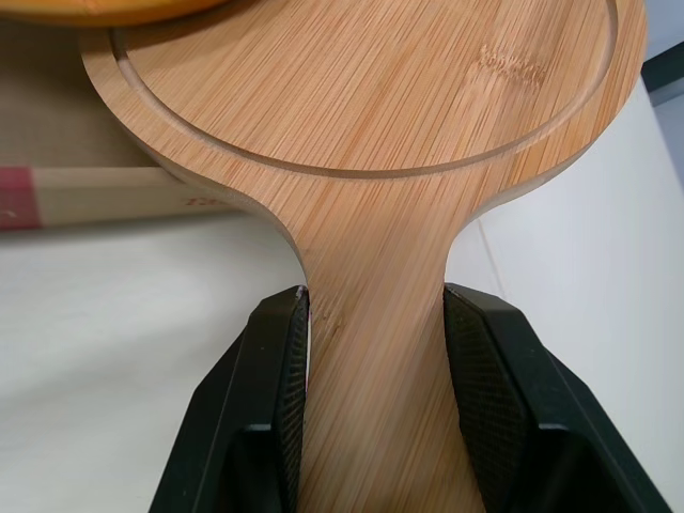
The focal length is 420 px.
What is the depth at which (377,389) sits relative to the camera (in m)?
0.089

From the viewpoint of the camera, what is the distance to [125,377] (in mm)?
150

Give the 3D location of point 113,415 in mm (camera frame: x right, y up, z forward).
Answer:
(-80, -56, 146)

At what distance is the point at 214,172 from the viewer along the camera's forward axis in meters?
0.111

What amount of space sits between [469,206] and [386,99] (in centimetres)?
4.3

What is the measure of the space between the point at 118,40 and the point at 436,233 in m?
0.112

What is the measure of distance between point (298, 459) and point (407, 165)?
7.5 cm

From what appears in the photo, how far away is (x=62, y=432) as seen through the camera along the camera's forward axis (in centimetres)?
13.7

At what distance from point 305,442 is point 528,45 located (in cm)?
13.4

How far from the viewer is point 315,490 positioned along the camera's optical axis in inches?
3.13

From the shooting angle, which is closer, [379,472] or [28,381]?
[379,472]

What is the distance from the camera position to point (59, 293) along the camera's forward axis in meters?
0.144

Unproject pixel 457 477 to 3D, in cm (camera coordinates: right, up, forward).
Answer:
(2.2, -4.3, 8.1)

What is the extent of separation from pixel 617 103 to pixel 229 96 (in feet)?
0.381

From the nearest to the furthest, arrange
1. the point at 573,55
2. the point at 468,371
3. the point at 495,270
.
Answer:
the point at 468,371
the point at 573,55
the point at 495,270

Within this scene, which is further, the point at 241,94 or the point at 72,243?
the point at 72,243

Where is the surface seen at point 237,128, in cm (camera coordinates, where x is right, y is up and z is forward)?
(-2.9, 3.6, 11.7)

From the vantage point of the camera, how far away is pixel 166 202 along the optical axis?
0.478 feet

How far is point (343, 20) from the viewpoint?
0.453ft

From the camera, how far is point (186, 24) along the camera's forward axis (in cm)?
13.1

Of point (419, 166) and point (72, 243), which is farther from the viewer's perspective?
point (72, 243)

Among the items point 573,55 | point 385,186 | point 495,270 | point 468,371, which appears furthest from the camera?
point 495,270

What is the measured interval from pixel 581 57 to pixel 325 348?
0.121 metres
